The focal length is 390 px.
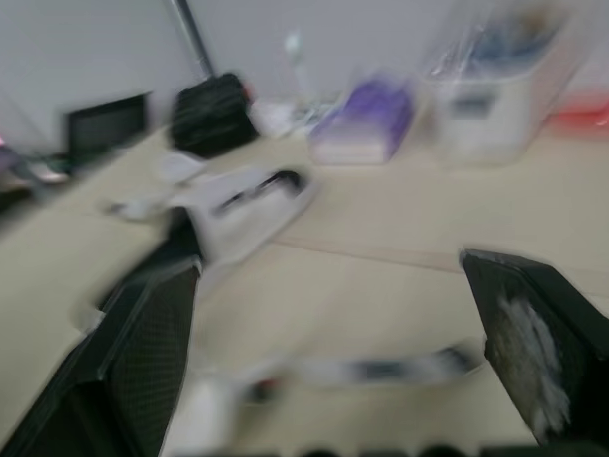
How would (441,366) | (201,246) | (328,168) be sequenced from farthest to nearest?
(328,168), (201,246), (441,366)

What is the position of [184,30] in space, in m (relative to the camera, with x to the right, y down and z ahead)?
(-0.279, -0.458, 0.909)

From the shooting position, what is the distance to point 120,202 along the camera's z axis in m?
0.538

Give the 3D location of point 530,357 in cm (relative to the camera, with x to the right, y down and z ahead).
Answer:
(4.1, 2.4, 7.1)

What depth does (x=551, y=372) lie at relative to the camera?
0.065 metres

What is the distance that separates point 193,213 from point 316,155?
7.61 inches

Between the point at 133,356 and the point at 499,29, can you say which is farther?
the point at 499,29

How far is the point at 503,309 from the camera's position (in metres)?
0.080

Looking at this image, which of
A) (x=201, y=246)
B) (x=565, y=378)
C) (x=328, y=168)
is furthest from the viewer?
(x=328, y=168)

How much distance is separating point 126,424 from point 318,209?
345 millimetres

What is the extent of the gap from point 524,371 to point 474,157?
0.333m

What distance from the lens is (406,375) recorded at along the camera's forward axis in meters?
0.221

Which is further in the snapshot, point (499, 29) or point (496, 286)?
point (499, 29)

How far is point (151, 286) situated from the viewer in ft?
0.250

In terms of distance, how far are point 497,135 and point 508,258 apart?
30.9cm

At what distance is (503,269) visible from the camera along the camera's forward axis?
79 mm

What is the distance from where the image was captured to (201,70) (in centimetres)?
95.5

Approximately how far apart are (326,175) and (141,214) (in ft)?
0.761

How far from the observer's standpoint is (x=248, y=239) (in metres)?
0.358

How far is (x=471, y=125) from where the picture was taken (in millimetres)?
355

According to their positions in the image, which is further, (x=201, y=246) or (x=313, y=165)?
(x=313, y=165)

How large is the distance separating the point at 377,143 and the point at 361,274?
18.0 centimetres

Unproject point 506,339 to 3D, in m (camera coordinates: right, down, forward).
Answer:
(0.041, 0.023, 0.079)
